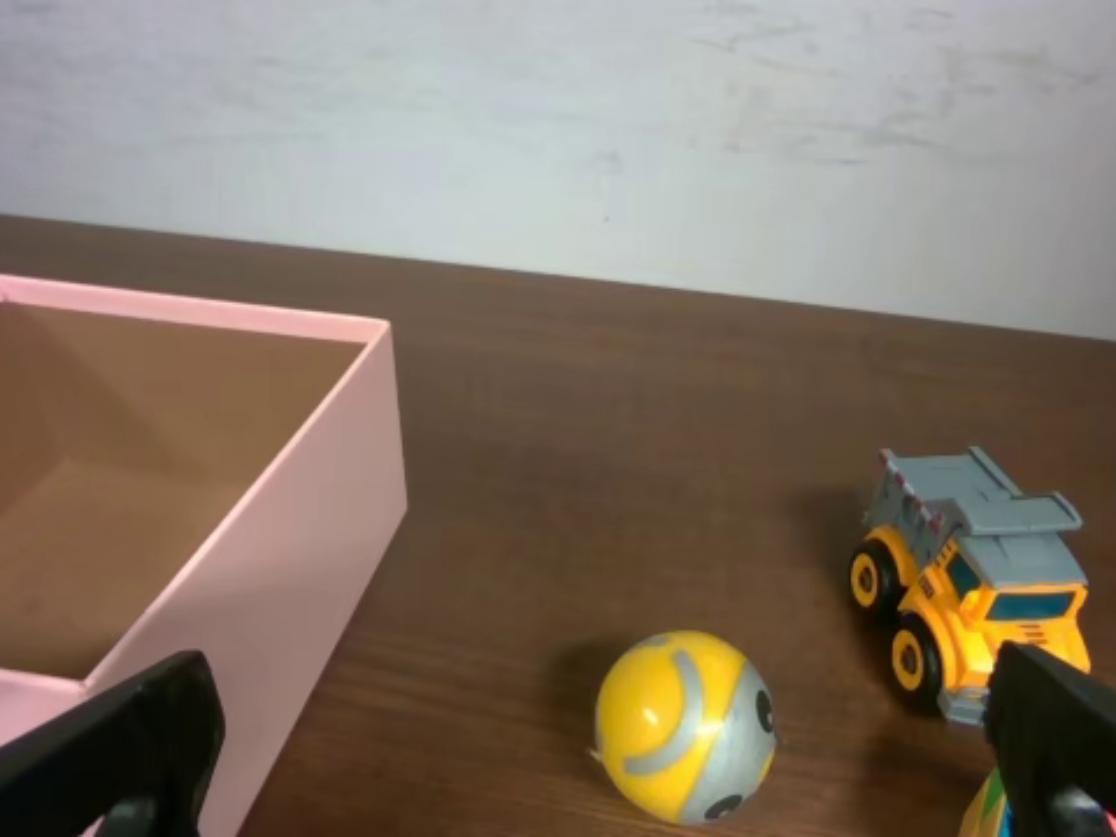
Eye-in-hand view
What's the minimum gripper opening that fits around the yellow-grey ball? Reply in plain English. Approximately 5.6 cm.
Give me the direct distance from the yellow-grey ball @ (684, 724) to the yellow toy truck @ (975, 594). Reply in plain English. It's about 11.8 cm.
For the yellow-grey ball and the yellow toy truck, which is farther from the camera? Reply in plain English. That's the yellow toy truck.
